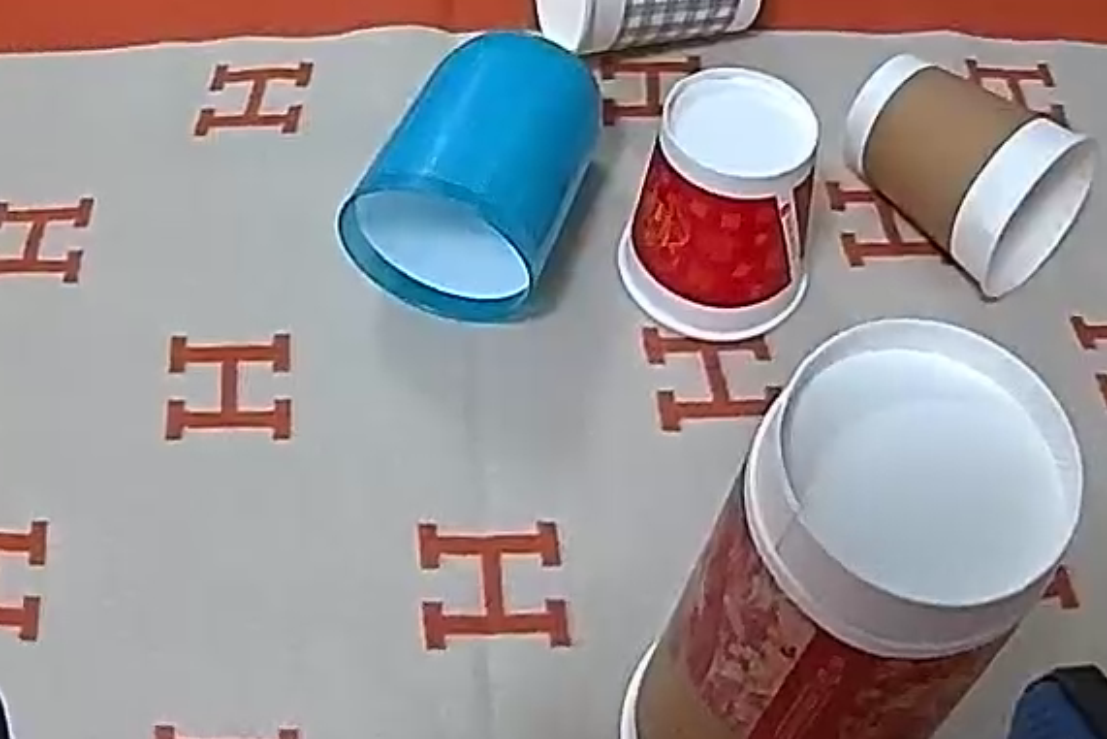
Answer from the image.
Q1. The gripper is over the small red cup @ (x=720, y=227) and must go to the blue cup @ (x=462, y=202). Which way across the image should it move, right or left?
A1. left

Q2. Which is nearer the left edge of the frame, the small red cup @ (x=720, y=227) or the blue cup @ (x=462, y=202)?
A2. the blue cup

Q3. In a depth map where nearer surfaces are rendered brighter, which of the tall red paper cup @ (x=904, y=509) or the blue cup @ (x=462, y=202) would appear brighter?
A3. the tall red paper cup

Q4. Which way should I slide the crop box to centre the tall red paper cup @ (x=904, y=509), left or right?
A4. right

Q5. If a background remover erased everything farther away than the nearer of the blue cup @ (x=462, y=202) and the tall red paper cup @ (x=904, y=509), would the blue cup @ (x=462, y=202) survive?
A5. no

